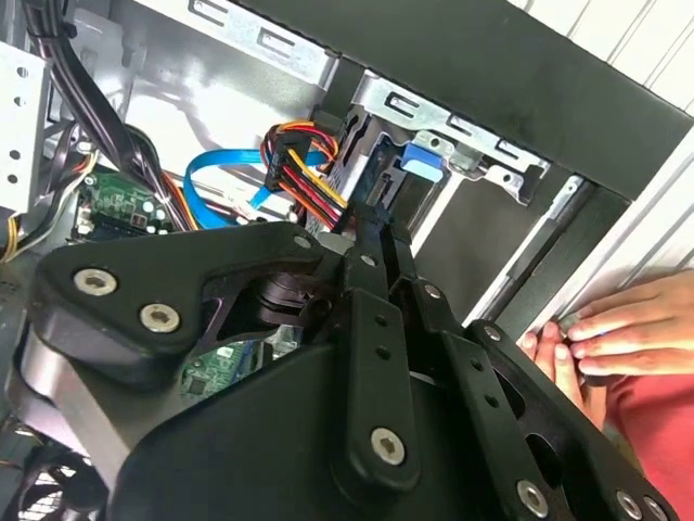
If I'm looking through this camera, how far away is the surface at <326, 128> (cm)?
15.3 cm
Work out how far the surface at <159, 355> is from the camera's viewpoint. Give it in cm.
6.4 cm
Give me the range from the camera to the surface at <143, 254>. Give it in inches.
3.1 in
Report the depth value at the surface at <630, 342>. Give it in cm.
37.9 cm
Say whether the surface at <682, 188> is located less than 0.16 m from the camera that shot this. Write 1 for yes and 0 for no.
0
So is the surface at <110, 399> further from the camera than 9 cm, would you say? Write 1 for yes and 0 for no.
0
